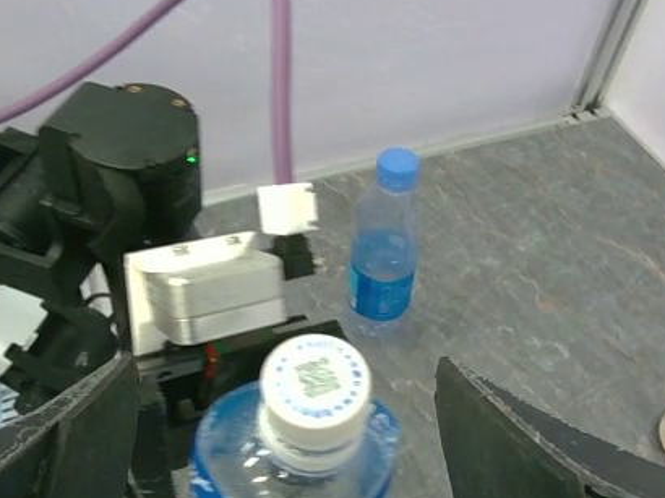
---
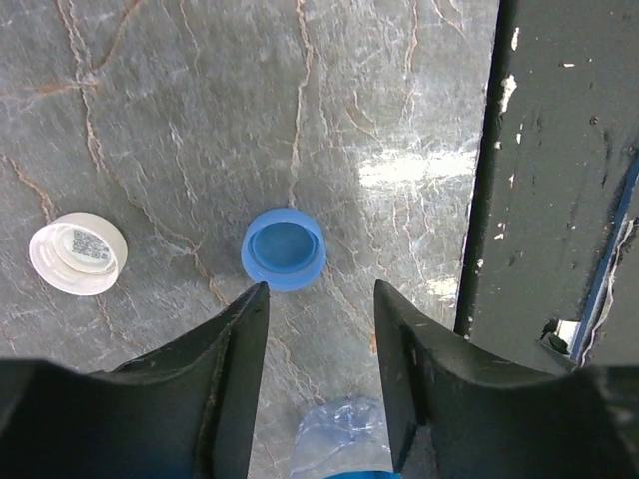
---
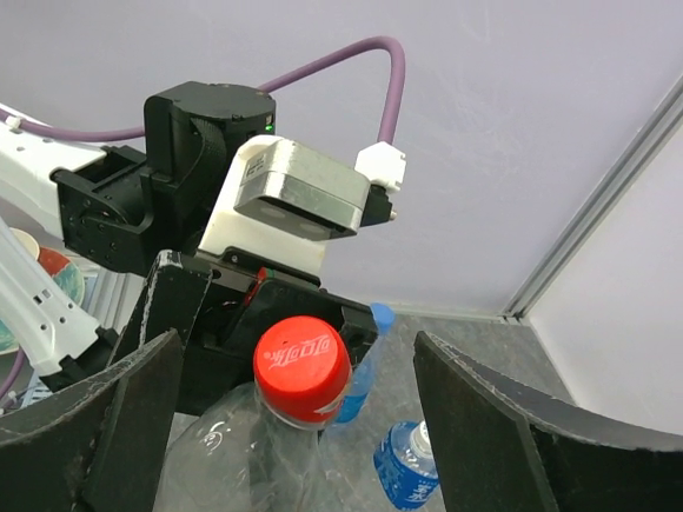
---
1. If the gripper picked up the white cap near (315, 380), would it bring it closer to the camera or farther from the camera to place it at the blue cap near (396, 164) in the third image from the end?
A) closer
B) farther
B) farther
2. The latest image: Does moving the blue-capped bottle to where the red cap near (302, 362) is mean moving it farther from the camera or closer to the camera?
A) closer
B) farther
A) closer
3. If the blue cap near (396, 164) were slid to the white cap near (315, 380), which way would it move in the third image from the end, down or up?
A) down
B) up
A) down
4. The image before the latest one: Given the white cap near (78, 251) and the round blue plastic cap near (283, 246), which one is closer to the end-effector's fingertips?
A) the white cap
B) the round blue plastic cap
B) the round blue plastic cap
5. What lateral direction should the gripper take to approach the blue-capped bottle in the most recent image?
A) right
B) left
A) right
